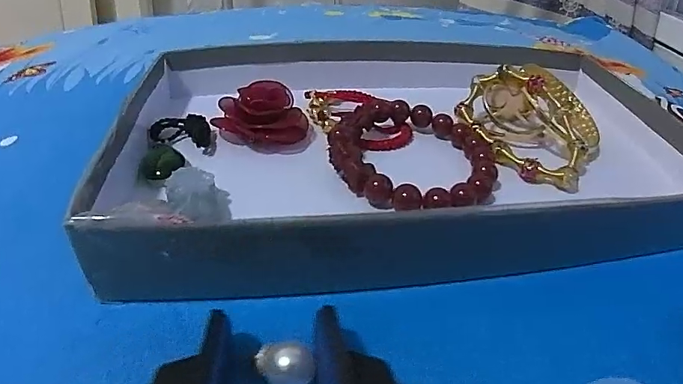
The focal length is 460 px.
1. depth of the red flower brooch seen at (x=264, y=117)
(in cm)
20.9 cm
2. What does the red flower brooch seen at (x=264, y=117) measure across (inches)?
1.5 in
